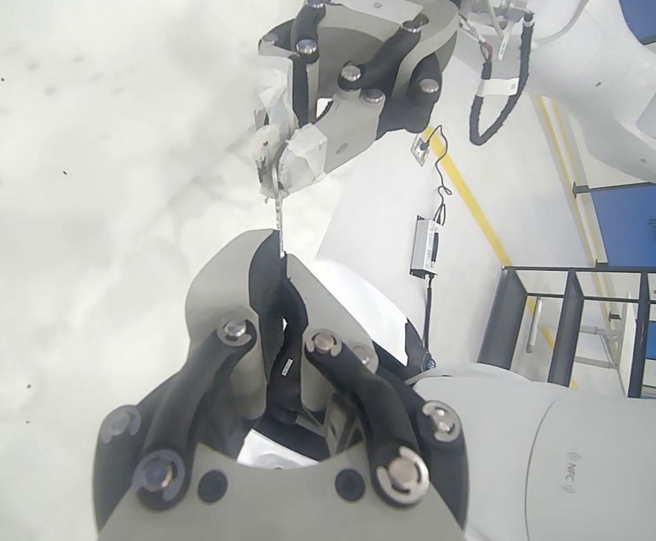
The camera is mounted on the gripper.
[request] Report the depth value at the surface at (446, 22). Tell me briefly.
[reply] It's roughly 146 millimetres from the lens.
[request] nearer the camera? the surface at (193, 238) or the surface at (557, 369)
Tell me briefly.
[reply] The surface at (193, 238) sits closer.
[request] depth of the surface at (20, 197)
Tell me briefly.
[reply] 175 millimetres from the camera.
[request] Tell me how far into the scene the surface at (47, 85) sits, measured from the camera. Tell me briefly.
[reply] Estimated at 179 millimetres.
[request] How far from the camera would you say the surface at (455, 148) is? Tell me briefly.
[reply] 1910 millimetres, roughly.
[request] Find the distance between the surface at (171, 60) and the camera. Tell me briefly.
[reply] Depth: 235 millimetres.
[request] What is the Euclidean distance between the surface at (171, 60) and the surface at (446, 22)? Tell me briefly.
[reply] ~203 millimetres
